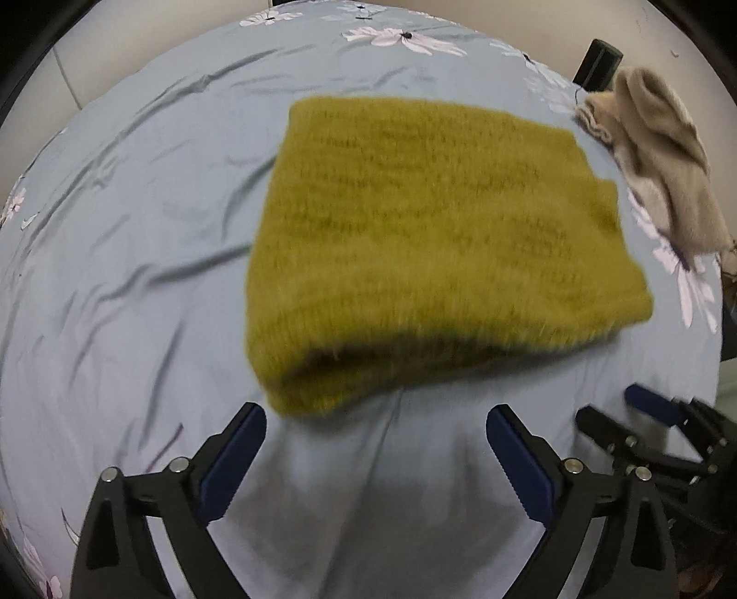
**How far into the scene is point column 346, row 134, counting from the camera in inches? Answer in JSON.**
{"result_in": 5.8}

**Please determine how far apart point column 567, row 396 and point column 500, row 507 are. (in inches) Answer in JSON.**
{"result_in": 3.4}

**Which one's nearer, point column 567, row 396 or point column 511, row 491? Answer in JSON.**
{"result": "point column 511, row 491"}

**Point column 500, row 507 and point column 383, row 322: which one is nearer to the camera? Answer in JSON.**
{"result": "point column 383, row 322"}

**How much more distant than point column 305, row 493 is point column 231, row 369 in inches? Answer in JSON.**
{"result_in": 1.0}

